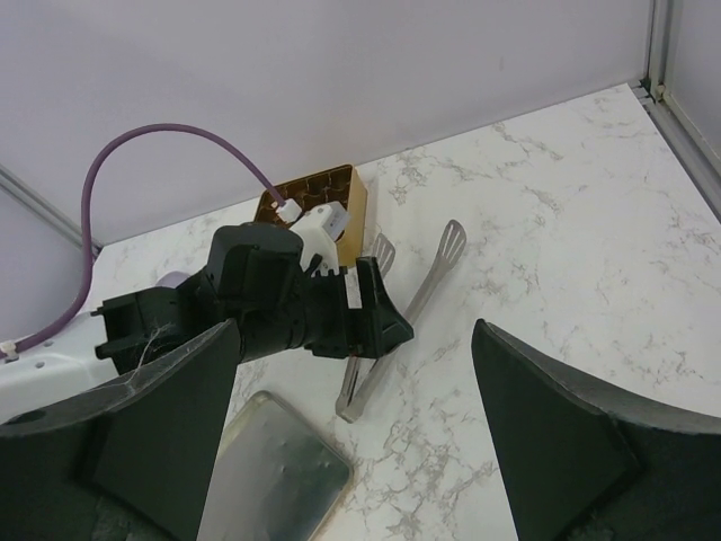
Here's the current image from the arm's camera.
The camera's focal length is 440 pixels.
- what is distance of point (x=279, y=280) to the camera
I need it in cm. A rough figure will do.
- About 34 centimetres from the camera.
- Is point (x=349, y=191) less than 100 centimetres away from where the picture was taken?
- yes
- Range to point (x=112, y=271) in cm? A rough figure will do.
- I'd estimate 95 centimetres.
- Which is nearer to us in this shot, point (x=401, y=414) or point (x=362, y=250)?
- It looks like point (x=401, y=414) is nearer.
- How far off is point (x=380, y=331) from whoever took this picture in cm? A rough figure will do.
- 43 centimetres.
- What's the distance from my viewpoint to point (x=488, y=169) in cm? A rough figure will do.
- 67 centimetres from the camera.
